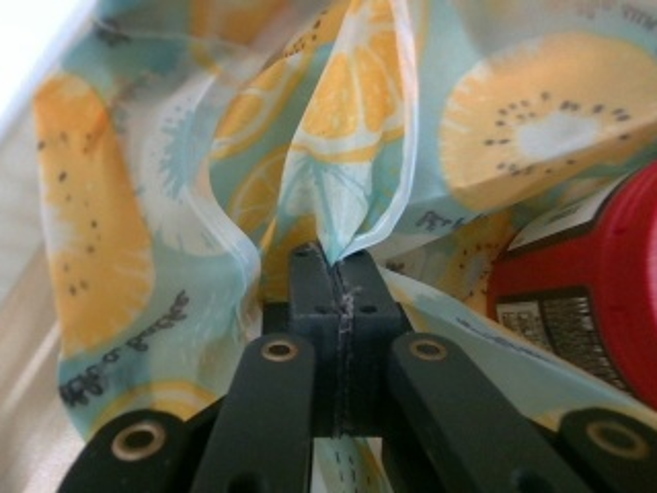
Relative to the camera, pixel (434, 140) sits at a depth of 10.0 centimetres.
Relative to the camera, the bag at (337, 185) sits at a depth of 9.7 centimetres.
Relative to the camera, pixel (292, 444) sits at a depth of 5.2 centimetres.
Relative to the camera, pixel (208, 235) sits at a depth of 9.7 centimetres.
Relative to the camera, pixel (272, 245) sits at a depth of 10.2 centimetres.
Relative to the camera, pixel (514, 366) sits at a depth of 8.6 centimetres.
